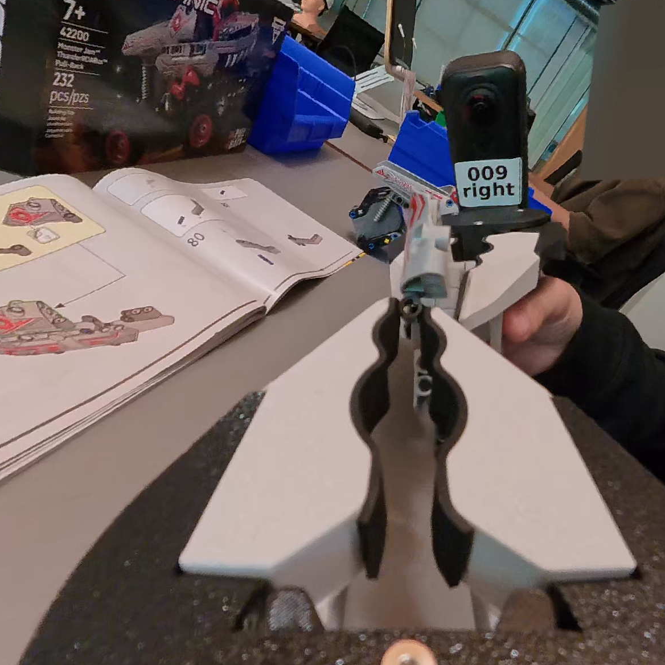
Estimate the depth separation of the point at (398, 159) relative to the point at (520, 308). -> 20.6 in.
Next: the point at (402, 154) or the point at (160, 287), which is closer to the camera? -> The point at (160, 287).
Taking 30 in as the threshold, is the point at (658, 258) beyond it from the camera? -> Yes.
